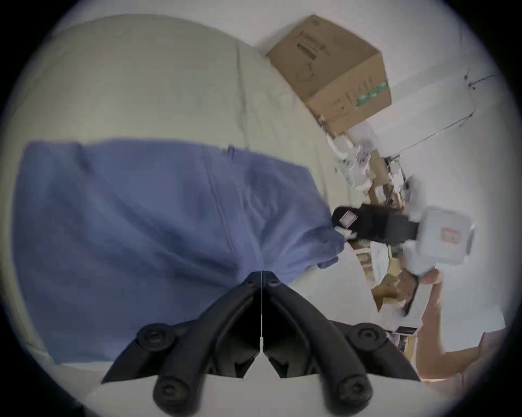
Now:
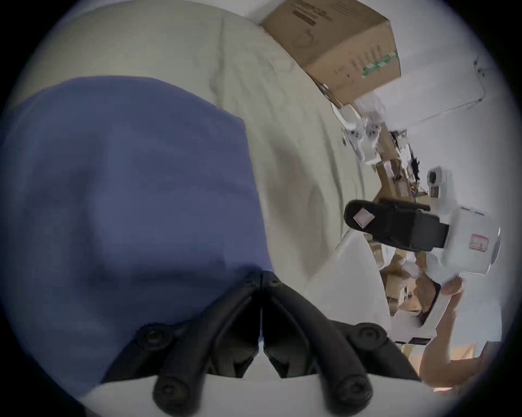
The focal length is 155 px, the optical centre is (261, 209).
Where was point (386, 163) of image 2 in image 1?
[378, 188]
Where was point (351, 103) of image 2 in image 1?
[345, 133]
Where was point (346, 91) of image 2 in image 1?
[340, 122]
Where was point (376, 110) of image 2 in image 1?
[368, 139]
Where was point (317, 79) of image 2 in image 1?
[315, 112]
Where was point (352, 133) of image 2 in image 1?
[344, 161]
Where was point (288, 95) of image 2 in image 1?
[291, 132]
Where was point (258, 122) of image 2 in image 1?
[270, 155]
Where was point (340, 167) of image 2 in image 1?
[330, 191]
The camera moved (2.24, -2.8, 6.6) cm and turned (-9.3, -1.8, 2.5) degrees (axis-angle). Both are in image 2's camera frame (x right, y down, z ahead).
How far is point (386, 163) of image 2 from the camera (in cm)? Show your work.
In image 1: (378, 188)
Lens distortion: too large to triangulate
Depth by eye ≈ 102.1 cm
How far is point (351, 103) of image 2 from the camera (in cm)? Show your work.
In image 1: (345, 133)
Lens distortion: too large to triangulate
Depth by eye ≈ 77.1 cm
